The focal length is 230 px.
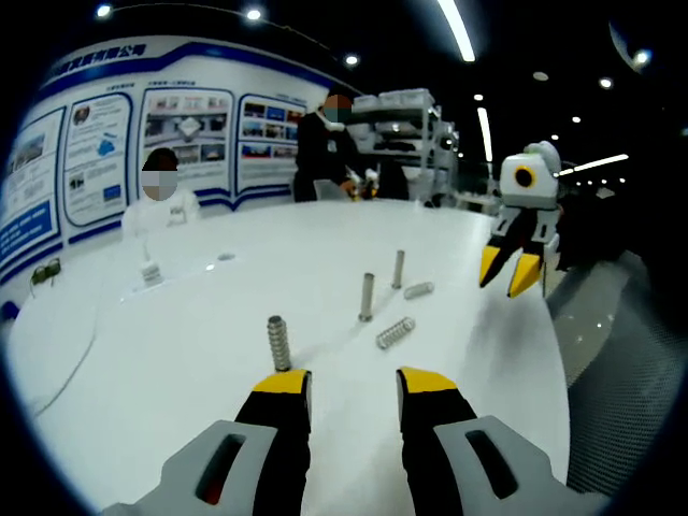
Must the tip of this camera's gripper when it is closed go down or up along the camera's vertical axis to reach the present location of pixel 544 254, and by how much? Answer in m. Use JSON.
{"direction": "up", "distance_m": 0.068}

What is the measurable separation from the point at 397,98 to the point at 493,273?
9.074ft

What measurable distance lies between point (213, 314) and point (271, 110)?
8.445 ft

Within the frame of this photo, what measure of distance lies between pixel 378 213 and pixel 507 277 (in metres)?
0.717

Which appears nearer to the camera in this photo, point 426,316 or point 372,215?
point 426,316

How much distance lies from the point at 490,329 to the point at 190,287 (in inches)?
17.54

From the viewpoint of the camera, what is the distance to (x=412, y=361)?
0.664ft

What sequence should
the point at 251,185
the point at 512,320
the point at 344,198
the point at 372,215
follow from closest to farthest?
1. the point at 512,320
2. the point at 372,215
3. the point at 344,198
4. the point at 251,185

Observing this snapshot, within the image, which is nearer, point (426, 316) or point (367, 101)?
point (426, 316)

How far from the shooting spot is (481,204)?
15.550 ft

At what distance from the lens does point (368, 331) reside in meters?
0.246

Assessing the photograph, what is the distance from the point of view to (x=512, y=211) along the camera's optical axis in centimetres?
22.5

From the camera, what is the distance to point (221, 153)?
175.5cm

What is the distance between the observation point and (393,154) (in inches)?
90.49

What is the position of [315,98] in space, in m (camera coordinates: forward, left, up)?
(2.414, 0.443, 2.179)

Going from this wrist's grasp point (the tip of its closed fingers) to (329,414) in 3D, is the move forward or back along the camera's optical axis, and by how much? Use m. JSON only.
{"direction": "forward", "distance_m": 0.030}

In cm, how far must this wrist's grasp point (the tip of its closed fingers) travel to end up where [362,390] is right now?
7.3

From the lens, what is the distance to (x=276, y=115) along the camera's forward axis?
2.085m

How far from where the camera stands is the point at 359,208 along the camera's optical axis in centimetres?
118.7

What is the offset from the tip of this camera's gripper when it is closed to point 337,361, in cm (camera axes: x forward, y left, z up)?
(8.6, 1.5, -3.4)

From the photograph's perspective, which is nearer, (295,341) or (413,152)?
(295,341)

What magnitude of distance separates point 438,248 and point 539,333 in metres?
0.365

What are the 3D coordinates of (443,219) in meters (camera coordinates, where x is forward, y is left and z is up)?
(1.010, -0.449, 0.209)

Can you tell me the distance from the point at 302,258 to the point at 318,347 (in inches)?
10.17

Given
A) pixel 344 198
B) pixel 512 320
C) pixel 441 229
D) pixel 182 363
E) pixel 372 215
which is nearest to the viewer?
pixel 182 363

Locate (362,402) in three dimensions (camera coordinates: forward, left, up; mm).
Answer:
(158, -11, -111)

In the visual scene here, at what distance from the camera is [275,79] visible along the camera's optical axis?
1853 mm
